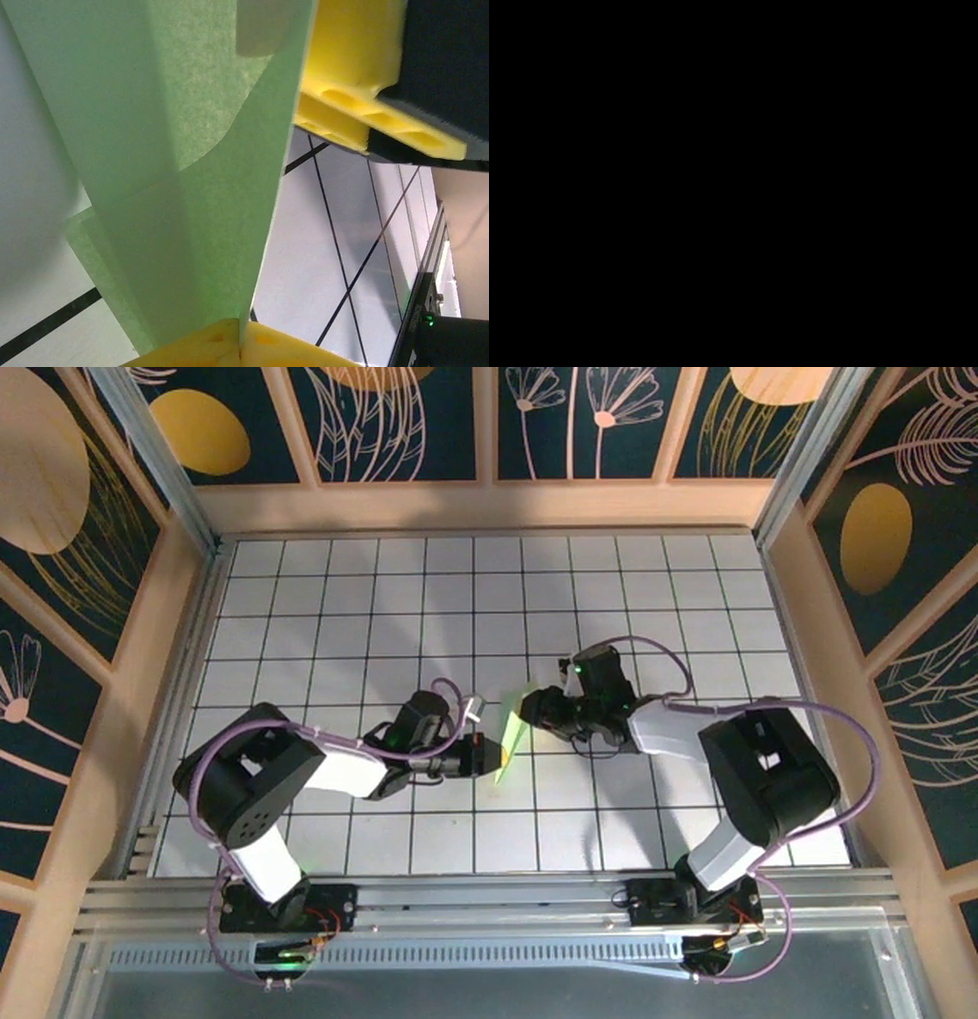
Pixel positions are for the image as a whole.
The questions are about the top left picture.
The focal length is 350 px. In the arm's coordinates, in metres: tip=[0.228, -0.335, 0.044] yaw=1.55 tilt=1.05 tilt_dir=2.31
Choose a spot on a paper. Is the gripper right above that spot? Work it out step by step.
Paper: at (181, 167)
Where the gripper would land: (195, 333)
Offset right in the picture ~ -0.012 m
Offset up in the picture ~ 0.048 m
Picture right, in the arm's axes = (cos(yaw), sin(yaw)) = (cos(1.55), sin(1.55)) = (0.021, 1.000)
Picture up, in the arm's axes = (-sin(yaw), cos(yaw)) = (-1.000, 0.021)
Move = offset right * picture right + offset up * picture up = -0.012 * (0.021, 1.000) + 0.048 * (-1.000, 0.021) = (-0.048, -0.011) m
Goal = tip + move = (0.228, -0.335) + (-0.048, -0.011) = (0.180, -0.346) m
Distance to move = sqrt((-0.048)**2 + (-0.011)**2) = 0.049 m
Lined up (within 0.02 m)? 0.049 >= 0.02, so no
